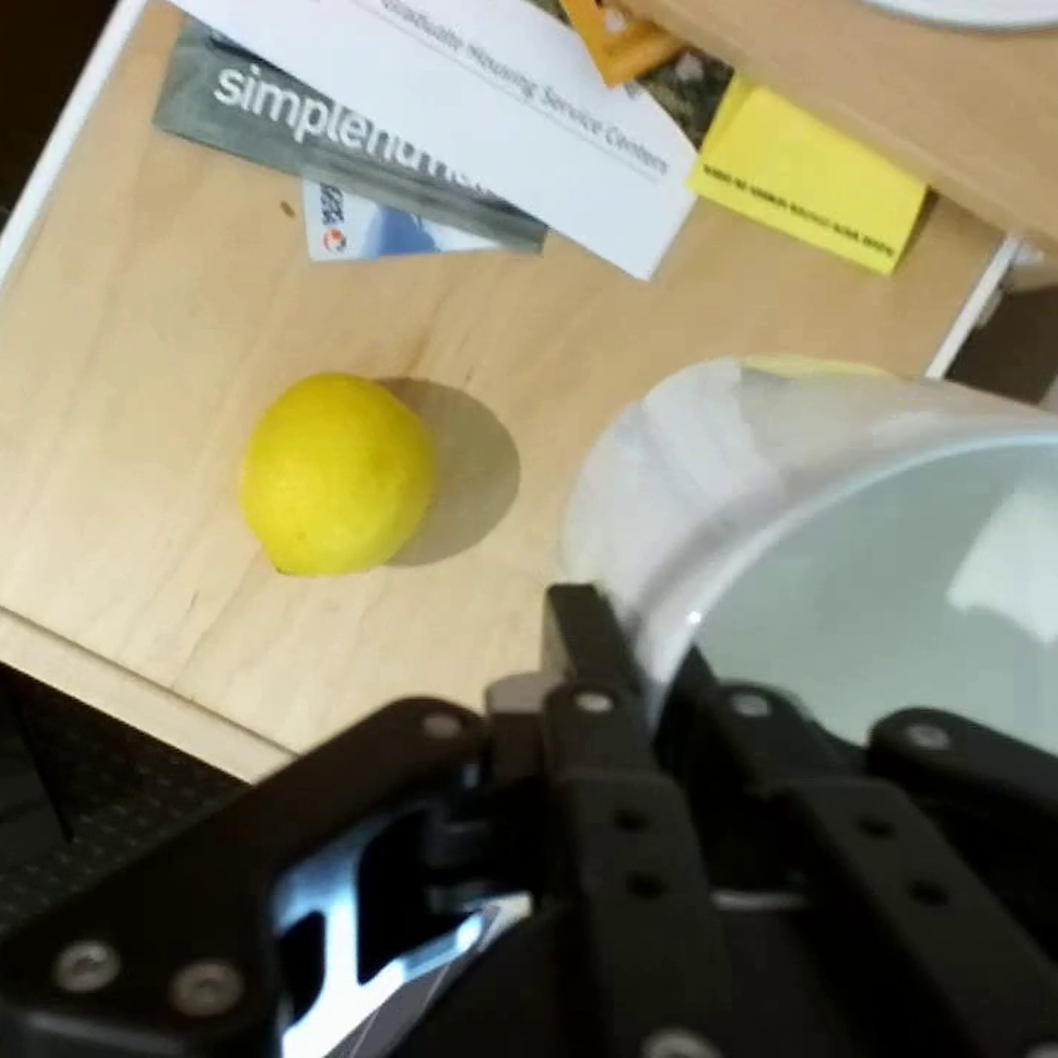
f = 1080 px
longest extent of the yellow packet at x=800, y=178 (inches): 3.5
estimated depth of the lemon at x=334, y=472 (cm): 36.6
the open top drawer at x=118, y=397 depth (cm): 41.6
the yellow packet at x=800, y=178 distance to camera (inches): 16.2
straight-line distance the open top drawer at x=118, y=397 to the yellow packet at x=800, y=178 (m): 0.274
